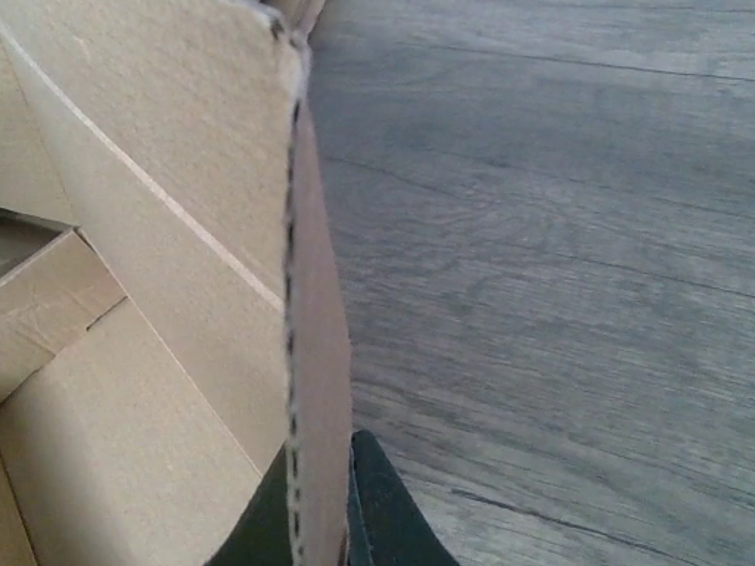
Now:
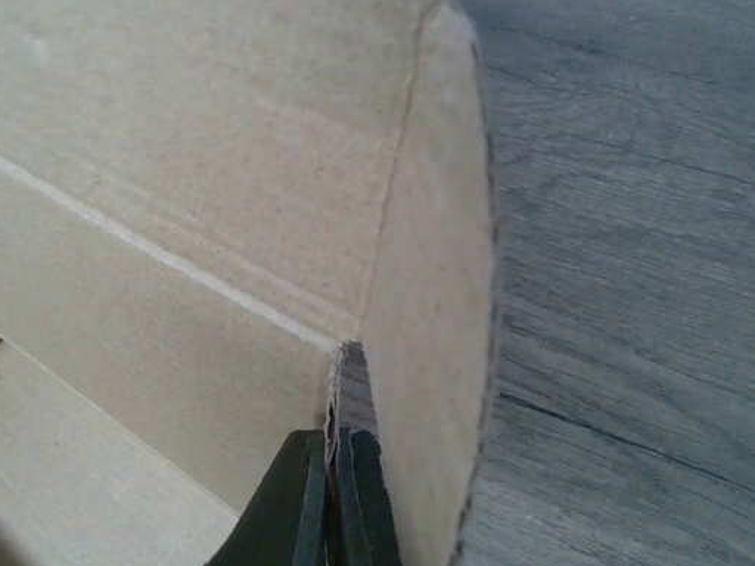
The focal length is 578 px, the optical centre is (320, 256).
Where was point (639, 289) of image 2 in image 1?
[565, 378]
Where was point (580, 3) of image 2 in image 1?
[487, 124]
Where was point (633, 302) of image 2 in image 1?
[562, 391]
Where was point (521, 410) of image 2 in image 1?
[472, 504]
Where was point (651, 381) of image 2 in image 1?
[586, 464]
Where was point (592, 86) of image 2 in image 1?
[505, 195]
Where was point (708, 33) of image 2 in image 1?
[597, 144]
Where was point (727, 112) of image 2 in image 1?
[621, 212]
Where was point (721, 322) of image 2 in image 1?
[641, 402]
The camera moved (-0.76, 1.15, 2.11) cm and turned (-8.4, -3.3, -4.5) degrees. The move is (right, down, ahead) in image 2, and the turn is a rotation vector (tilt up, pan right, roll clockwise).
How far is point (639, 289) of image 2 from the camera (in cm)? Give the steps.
Same point in image 1: (565, 378)
Lens distortion: small
With the camera's turn undone = (565, 378) rotated by (8.4, 3.3, 4.5) degrees = (592, 314)
Shift in x = 592 - 639 = -47 px
Pixels from centre = 592 - 320 = 272 px
Depth = (focal length × move right - pixels from centre × move ahead) / shift = (578 × (-0.76) - 272 × 2.11) / (-47) = (-439.28 - 573.92) / (-47) = -1013.2 / (-47) = 21.6 cm
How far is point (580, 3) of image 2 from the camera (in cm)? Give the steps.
Same point in image 1: (487, 124)
Lens distortion: small
With the camera's turn undone = (487, 124) rotated by (8.4, 3.3, 4.5) degrees = (546, 44)
Shift in y = 44 - 3 = 41 px
Pixels from centre = 44 - 256 = -212 px
Depth = (focal length × move down - pixels from centre × move ahead) / shift = (578 × 1.15 - (-212) × 2.11) / 41 = (664.7 - (-447.32)) / 41 = 1112.02 / 41 = 27.1 cm
